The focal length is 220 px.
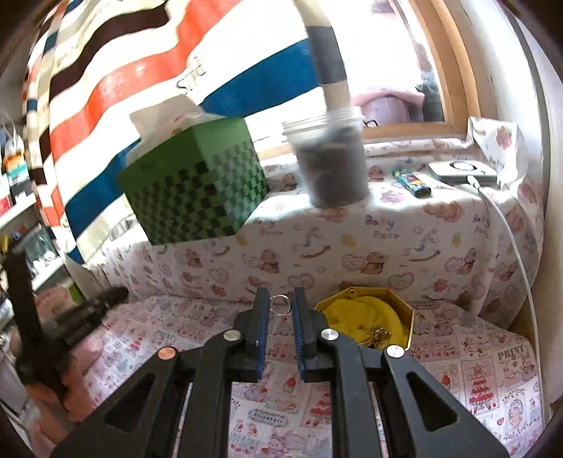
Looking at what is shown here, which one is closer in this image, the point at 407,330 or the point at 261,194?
the point at 407,330

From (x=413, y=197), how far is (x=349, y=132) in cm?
9.8

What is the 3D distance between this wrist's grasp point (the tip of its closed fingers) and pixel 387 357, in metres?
0.077

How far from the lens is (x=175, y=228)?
0.888 ft

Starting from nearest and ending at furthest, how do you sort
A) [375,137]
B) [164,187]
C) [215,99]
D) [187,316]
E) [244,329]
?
1. [244,329]
2. [164,187]
3. [215,99]
4. [375,137]
5. [187,316]

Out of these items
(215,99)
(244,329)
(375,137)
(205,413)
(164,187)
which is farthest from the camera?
(375,137)

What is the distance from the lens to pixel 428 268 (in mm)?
215

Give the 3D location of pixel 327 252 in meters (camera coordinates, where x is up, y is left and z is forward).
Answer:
(-0.017, -0.056, 0.251)

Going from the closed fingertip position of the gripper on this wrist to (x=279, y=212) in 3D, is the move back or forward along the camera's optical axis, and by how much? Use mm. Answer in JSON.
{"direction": "forward", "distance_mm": 128}

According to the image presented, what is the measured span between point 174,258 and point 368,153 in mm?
355

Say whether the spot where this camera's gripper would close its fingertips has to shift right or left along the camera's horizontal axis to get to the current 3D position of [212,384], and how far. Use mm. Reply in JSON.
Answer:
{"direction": "left", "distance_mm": 22}

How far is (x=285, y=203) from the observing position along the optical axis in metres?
0.280

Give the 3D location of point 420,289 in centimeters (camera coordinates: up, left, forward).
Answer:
(-7.0, -18.8, 23.8)

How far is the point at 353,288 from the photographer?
0.260 metres

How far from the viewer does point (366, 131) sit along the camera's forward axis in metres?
0.302

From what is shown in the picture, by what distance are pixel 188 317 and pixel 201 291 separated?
5.5cm

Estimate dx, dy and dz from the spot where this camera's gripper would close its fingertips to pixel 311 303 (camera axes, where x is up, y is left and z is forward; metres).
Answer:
(-0.059, -0.045, 0.173)

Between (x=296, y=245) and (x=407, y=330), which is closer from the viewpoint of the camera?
(x=407, y=330)

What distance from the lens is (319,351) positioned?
0.241ft

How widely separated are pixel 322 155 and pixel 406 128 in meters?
0.199

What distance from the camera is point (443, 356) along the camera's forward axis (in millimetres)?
164

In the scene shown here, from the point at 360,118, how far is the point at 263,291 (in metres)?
0.195

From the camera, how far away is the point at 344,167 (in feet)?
0.697

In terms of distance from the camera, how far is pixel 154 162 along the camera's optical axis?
21.8 cm

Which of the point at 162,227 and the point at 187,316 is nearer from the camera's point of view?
the point at 162,227

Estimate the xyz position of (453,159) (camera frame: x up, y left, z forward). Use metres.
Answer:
(0.114, -0.252, 0.221)

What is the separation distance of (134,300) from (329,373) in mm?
597
